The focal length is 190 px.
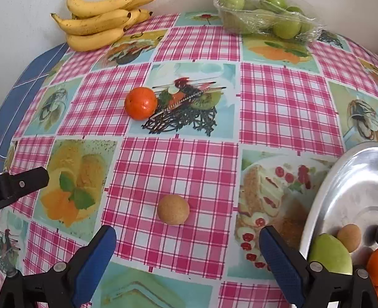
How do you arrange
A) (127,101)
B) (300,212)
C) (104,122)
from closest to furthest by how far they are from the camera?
(300,212) < (127,101) < (104,122)

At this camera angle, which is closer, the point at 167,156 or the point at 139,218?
the point at 139,218

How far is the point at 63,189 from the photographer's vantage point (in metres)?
0.189

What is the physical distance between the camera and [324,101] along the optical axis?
18.6 cm

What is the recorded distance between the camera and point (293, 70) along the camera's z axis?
21.1cm

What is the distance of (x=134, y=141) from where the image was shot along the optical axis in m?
0.200

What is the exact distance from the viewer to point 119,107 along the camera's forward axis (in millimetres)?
227

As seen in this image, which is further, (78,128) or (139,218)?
(78,128)

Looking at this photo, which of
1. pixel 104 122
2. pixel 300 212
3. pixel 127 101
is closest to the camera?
pixel 300 212

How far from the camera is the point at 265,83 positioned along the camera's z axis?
0.678ft

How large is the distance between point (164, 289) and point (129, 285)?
0.109 ft

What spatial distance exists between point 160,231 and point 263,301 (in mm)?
111

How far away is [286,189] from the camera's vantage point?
0.153m

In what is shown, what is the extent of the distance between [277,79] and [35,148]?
367 millimetres

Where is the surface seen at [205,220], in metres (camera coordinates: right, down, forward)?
(0.014, 0.057, 0.153)

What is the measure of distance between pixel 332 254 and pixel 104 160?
0.770ft

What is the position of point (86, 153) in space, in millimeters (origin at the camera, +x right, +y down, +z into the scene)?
(-124, -4, 205)

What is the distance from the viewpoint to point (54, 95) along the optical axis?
281mm

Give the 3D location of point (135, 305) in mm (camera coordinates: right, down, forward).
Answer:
(-49, 134, 125)

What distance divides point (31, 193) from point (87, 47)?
30.4 centimetres

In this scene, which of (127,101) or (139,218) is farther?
(127,101)

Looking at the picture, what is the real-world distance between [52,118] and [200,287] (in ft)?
1.047

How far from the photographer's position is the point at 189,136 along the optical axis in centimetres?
19.0
